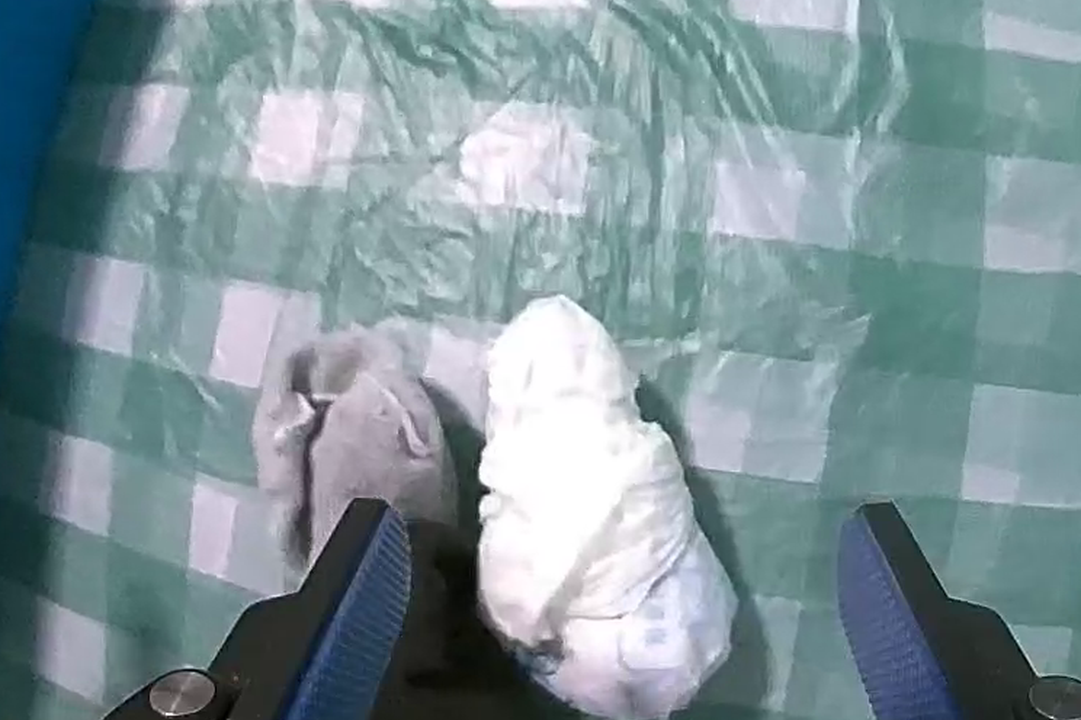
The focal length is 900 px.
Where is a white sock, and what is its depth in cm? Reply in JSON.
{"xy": [602, 508], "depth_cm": 17.7}
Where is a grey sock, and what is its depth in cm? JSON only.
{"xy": [355, 436], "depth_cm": 18.6}
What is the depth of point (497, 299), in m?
0.23
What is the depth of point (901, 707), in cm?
8.9
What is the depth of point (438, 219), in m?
0.24
